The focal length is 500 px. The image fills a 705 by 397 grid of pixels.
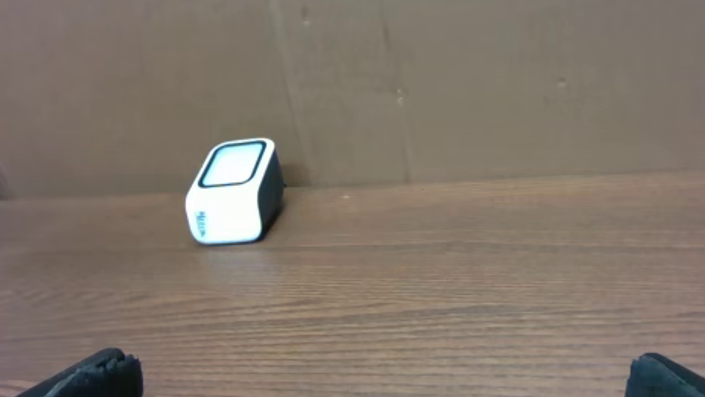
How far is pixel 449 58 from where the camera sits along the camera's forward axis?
57.9 centimetres

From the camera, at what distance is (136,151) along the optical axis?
82.1 cm

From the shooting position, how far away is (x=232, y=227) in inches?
22.87

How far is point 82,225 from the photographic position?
2.422ft

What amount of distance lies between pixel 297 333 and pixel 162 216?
38.5 centimetres

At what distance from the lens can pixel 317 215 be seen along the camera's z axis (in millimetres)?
622

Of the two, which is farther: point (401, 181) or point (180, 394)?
point (401, 181)

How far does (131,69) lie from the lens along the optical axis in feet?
2.452

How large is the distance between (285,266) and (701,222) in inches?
16.28

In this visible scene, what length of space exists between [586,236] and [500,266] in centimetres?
9.7

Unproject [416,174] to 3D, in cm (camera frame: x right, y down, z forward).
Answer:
(8.7, -3.3, 66.1)

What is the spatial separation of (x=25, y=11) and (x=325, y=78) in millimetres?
491

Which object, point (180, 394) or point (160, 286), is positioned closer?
point (180, 394)

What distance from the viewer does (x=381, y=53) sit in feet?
1.980

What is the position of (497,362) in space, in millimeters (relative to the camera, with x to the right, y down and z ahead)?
(103, 117, 343)

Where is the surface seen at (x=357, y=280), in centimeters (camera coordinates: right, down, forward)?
(0.5, 7.9, 47.5)

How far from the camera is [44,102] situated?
0.851m

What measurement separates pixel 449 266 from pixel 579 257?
11.8 centimetres

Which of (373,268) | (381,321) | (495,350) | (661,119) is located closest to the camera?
(495,350)

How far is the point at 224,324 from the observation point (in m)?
0.450

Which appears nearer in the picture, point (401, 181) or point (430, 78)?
point (430, 78)

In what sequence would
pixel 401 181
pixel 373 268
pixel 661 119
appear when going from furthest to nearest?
pixel 401 181 > pixel 661 119 > pixel 373 268

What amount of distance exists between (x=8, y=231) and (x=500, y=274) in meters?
0.728
